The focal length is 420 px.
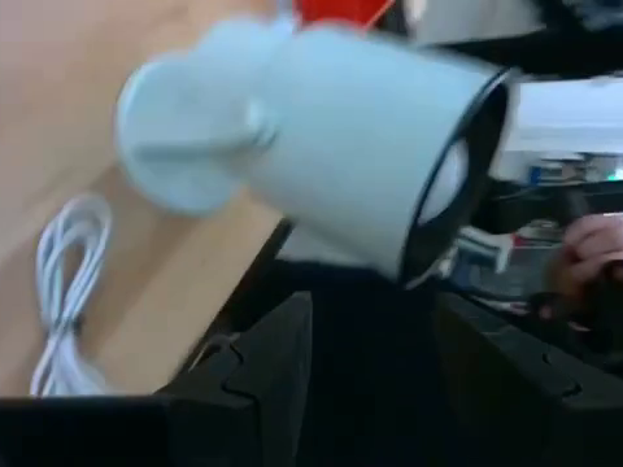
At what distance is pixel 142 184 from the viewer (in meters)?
0.263

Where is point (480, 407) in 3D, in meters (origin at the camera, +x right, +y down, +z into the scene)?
(0.032, 0.033, 0.077)

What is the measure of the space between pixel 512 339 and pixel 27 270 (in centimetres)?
23.3

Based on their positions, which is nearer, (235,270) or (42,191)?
(42,191)

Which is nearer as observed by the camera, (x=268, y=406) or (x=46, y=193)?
(x=268, y=406)

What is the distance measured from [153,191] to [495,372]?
0.238 metres

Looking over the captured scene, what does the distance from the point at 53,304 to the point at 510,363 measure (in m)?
0.232

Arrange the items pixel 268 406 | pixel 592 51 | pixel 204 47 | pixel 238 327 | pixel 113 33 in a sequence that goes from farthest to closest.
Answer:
pixel 592 51 > pixel 238 327 > pixel 113 33 > pixel 204 47 > pixel 268 406

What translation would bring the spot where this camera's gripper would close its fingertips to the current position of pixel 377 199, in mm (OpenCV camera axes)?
(9, -34, 54)

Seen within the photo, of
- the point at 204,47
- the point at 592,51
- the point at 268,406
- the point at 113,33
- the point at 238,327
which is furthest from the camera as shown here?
the point at 592,51

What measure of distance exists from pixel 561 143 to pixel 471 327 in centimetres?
421.5

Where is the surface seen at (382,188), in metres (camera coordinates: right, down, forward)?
(0.028, -0.017, 0.162)

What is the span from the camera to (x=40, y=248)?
22.3 cm

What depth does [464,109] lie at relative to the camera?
15.3 cm

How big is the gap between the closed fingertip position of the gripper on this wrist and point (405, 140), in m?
0.077

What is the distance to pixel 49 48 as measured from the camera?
22.0cm

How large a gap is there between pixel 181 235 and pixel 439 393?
248 mm

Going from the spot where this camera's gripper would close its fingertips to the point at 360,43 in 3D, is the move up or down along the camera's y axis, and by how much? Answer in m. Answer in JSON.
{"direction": "up", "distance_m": 0.105}

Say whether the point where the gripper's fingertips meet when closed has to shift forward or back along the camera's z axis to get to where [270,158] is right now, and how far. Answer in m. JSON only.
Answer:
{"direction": "forward", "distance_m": 0.080}

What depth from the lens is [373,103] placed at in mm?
168

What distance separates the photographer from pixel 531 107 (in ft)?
11.872

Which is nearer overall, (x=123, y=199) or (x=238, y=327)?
(x=123, y=199)

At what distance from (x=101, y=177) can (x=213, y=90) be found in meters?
0.093

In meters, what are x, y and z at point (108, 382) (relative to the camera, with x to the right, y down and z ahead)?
(-0.126, 0.092, 0.267)

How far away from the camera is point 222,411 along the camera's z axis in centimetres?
4.6

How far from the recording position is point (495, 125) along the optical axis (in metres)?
0.201

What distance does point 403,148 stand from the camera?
159 millimetres
